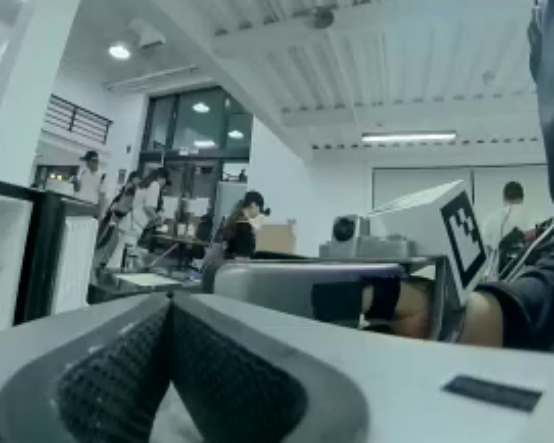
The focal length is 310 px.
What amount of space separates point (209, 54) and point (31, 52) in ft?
5.687

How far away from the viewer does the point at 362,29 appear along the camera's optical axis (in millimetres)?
2102

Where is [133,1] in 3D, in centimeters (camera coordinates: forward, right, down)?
(160.4, -89.6, -151.7)

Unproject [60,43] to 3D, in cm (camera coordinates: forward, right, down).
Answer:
(101.5, -96.1, -81.0)

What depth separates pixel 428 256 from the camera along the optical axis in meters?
0.198

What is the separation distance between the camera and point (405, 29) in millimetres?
2325

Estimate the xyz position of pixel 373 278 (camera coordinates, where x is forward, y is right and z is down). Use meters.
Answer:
(0.182, 0.053, 0.032)

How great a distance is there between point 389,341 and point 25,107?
4.673ft

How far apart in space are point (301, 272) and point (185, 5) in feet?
8.251

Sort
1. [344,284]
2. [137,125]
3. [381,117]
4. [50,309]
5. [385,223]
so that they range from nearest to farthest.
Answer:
[344,284] → [385,223] → [50,309] → [381,117] → [137,125]

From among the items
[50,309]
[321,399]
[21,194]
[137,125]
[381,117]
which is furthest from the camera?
[137,125]

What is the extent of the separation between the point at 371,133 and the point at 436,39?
177.6 cm

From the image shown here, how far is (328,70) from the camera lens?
305.8cm

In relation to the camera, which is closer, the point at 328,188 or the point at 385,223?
the point at 385,223

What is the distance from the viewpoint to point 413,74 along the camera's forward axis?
3.062 m

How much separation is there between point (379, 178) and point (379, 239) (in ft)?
15.456

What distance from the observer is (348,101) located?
3.546 meters

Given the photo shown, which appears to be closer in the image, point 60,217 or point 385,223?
point 385,223

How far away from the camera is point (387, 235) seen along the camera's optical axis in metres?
0.229

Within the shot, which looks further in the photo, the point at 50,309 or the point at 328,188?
the point at 328,188

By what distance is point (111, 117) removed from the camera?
4.438 meters

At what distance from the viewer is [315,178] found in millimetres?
4705

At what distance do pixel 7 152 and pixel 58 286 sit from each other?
0.907 m
